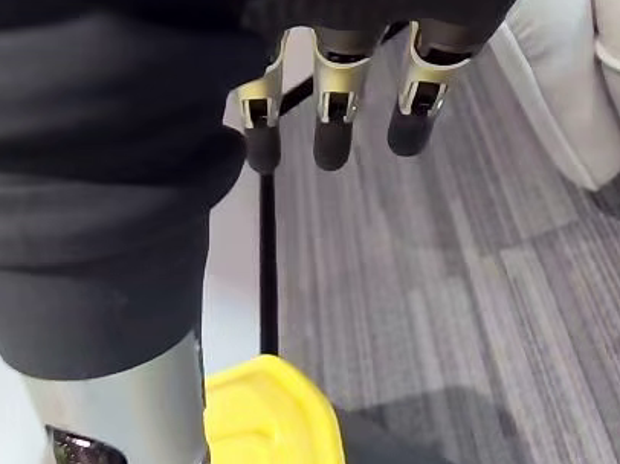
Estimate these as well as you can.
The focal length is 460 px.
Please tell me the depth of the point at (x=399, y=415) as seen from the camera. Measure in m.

Approximately 0.654 meters

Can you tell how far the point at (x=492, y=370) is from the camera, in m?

Approximately 0.613 meters

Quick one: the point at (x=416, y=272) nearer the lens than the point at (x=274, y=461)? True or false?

False

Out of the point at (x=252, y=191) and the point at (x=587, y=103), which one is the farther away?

The point at (x=252, y=191)

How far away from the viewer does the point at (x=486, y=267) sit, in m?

Approximately 0.689 meters

